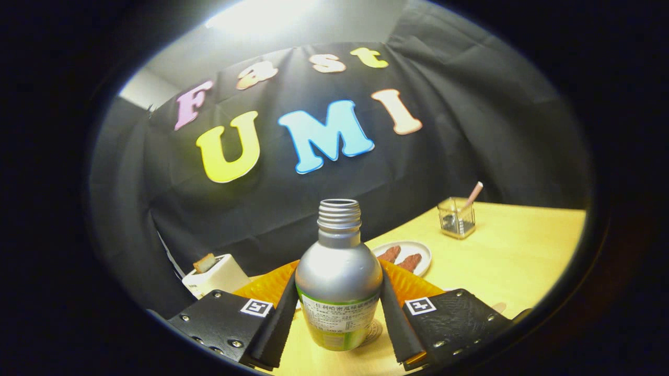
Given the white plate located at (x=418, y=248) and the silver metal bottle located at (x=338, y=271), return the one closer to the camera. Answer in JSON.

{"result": "silver metal bottle"}

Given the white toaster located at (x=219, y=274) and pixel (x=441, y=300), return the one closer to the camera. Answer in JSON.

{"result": "pixel (x=441, y=300)"}

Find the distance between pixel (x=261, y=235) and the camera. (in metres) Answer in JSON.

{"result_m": 0.588}

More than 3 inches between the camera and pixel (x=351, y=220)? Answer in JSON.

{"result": true}

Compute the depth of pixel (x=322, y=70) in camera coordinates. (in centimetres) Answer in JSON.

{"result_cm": 63.7}

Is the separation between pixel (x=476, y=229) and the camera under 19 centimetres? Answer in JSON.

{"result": false}

